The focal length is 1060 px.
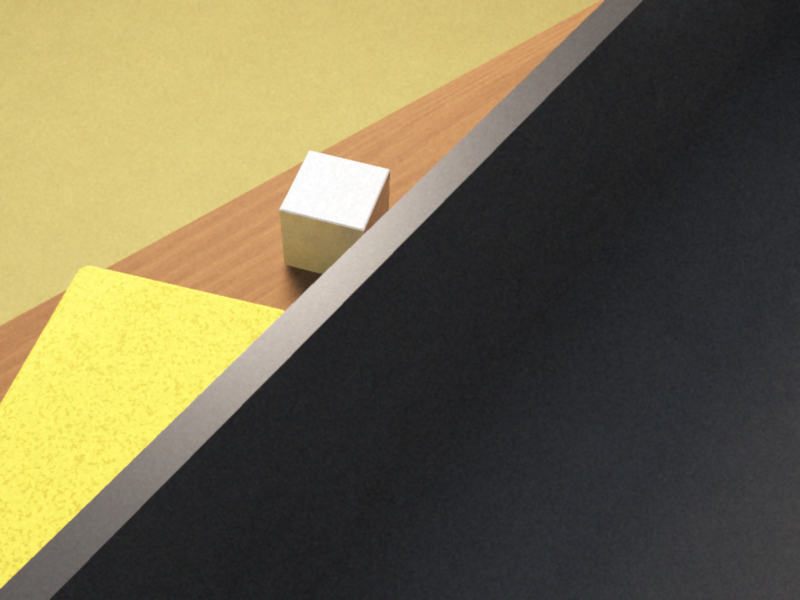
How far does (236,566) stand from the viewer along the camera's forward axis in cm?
23.1

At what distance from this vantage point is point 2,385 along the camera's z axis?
0.335 m

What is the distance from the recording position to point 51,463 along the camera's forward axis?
0.894ft

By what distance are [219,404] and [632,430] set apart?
0.564 feet

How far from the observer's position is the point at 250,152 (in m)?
1.249

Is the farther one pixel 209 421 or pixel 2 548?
pixel 2 548

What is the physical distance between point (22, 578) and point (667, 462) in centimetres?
20.6

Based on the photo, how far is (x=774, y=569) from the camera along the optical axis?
30.1 cm

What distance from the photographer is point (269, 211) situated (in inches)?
15.05

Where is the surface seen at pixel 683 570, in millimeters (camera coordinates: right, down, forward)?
(80, 77, 300)

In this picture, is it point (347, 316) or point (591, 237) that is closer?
point (347, 316)

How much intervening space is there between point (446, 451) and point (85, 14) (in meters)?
1.231

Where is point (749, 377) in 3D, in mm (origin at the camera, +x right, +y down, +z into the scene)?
(112, 25, 341)

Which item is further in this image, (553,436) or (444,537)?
(553,436)

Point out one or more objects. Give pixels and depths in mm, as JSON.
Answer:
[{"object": "cube", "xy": [330, 209], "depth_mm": 345}]

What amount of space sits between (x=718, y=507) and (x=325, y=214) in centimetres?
15.1

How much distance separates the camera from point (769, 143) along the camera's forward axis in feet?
1.334

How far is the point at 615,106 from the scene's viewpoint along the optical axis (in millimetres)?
296
